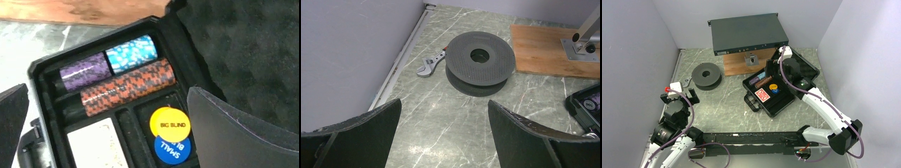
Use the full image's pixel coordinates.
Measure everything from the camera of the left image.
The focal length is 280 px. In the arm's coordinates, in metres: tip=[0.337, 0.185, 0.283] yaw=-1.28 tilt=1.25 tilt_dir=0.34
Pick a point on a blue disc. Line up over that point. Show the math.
Blue disc: at (171, 150)
Going straight down, the gripper lands at: (139, 136)
Gap right in the image ≈ 0.045 m
Gap up in the image ≈ -0.019 m
Image right, in the arm's axes = (cos(yaw), sin(yaw)) = (cos(-1.28), sin(-1.28)) = (0.287, -0.958)
Image up, in the arm's axes = (-sin(yaw), cos(yaw)) = (0.958, 0.287)
Move = gap right × image right + gap up × image up = 0.045 × (0.287, -0.958) + (-0.019) × (0.958, 0.287) = (-0.005, -0.049) m
Target = tip + move = (0.337, 0.185) + (-0.005, -0.049) = (0.332, 0.136) m
Length of the move = √((-0.005)² + (-0.049)²) = 0.049 m
Lined up before moving (within 0.02 m)? 0.049 ≥ 0.02, so no
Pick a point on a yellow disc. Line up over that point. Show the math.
Yellow disc: at (170, 123)
Going straight down, the gripper lands at: (139, 136)
Gap right in the image ≈ 0.044 m
Gap up in the image ≈ 0.018 m
Image right, in the arm's axes = (cos(yaw), sin(yaw)) = (cos(-1.28), sin(-1.28)) = (0.287, -0.958)
Image up, in the arm's axes = (-sin(yaw), cos(yaw)) = (0.958, 0.287)
Move = gap right × image right + gap up × image up = 0.044 × (0.287, -0.958) + 0.018 × (0.958, 0.287) = (0.030, -0.037) m
Target = tip + move = (0.337, 0.185) + (0.030, -0.037) = (0.367, 0.148) m
Length of the move = √(0.030² + (-0.037)²) = 0.048 m
Lined up before moving (within 0.02 m)? 0.048 ≥ 0.02, so no
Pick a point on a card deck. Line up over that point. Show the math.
Card deck: at (100, 157)
Going straight down, the gripper lands at: (139, 136)
Gap right in the image ≈ -0.052 m
Gap up in the image ≈ -0.028 m
Image right, in the arm's axes = (cos(yaw), sin(yaw)) = (cos(-1.28), sin(-1.28)) = (0.287, -0.958)
Image up, in the arm's axes = (-sin(yaw), cos(yaw)) = (0.958, 0.287)
Move = gap right × image right + gap up × image up = -0.052 × (0.287, -0.958) + (-0.028) × (0.958, 0.287) = (-0.042, 0.042) m
Target = tip + move = (0.337, 0.185) + (-0.042, 0.042) = (0.295, 0.227) m
Length of the move = √((-0.042)² + 0.042²) = 0.059 m
Lined up before moving (within 0.02 m)? 0.059 ≥ 0.02, so no
